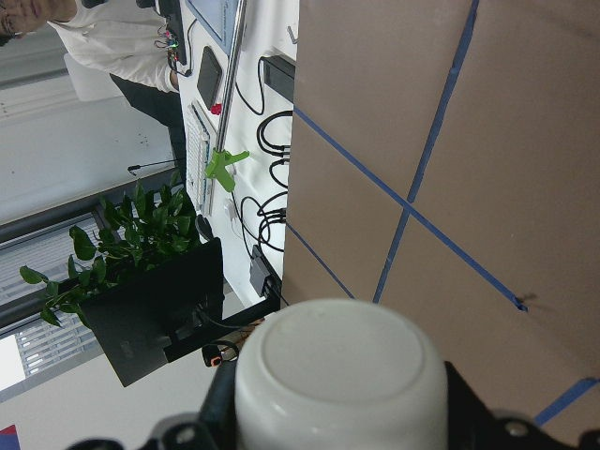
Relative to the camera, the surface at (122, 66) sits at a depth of 1446 mm.
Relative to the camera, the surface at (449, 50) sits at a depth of 380 mm.
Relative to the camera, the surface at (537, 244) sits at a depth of 379 mm.
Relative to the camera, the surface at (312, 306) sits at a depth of 141 mm.
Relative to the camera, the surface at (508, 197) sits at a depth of 386 mm.
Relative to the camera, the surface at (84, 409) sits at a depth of 2213 mm.
